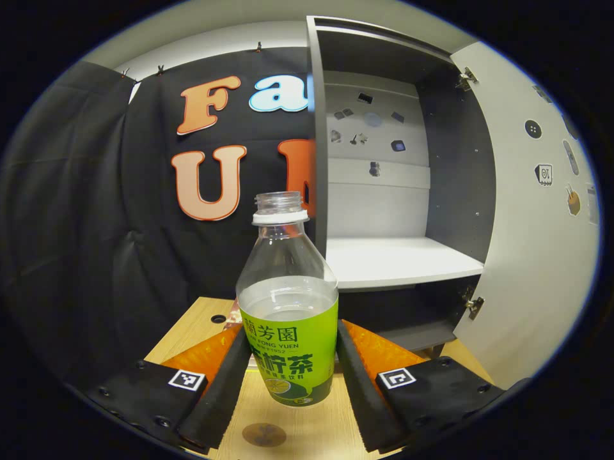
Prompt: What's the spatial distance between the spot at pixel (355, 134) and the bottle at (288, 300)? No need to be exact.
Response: about 571 mm

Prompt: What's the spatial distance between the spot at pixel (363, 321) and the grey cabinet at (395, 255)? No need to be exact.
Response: about 193 mm

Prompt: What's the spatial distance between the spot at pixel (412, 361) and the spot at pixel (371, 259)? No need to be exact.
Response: about 305 mm

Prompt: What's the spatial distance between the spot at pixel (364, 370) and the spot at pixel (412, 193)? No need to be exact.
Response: about 580 mm

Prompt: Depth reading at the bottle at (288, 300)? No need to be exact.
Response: about 99 mm

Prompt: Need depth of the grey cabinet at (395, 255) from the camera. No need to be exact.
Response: about 393 mm

